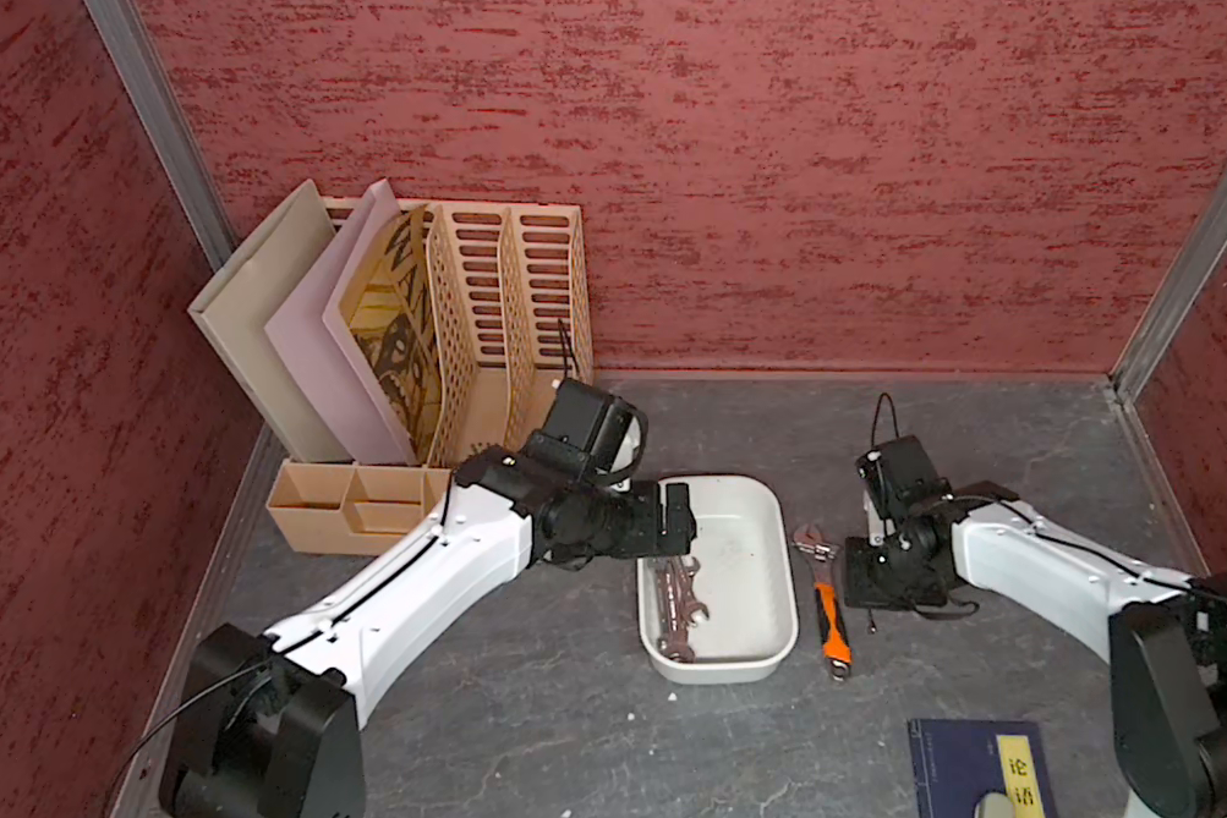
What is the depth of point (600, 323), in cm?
118.1
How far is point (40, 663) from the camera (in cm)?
79.0
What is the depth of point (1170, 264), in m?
1.12
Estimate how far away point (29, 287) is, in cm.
77.9
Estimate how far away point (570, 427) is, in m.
0.68
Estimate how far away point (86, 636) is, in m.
0.86
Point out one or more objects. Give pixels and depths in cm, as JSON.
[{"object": "orange handled adjustable wrench", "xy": [837, 652], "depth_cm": 96.1}, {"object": "dark blue notebook", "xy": [958, 764], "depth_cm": 88.8}, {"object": "grey-green folder board", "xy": [235, 314], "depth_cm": 89.0}, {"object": "lilac folder board", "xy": [305, 341], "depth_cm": 90.9}, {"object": "brown illustrated comic book", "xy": [399, 307], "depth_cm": 101.2}]
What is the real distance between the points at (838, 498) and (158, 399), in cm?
79.5
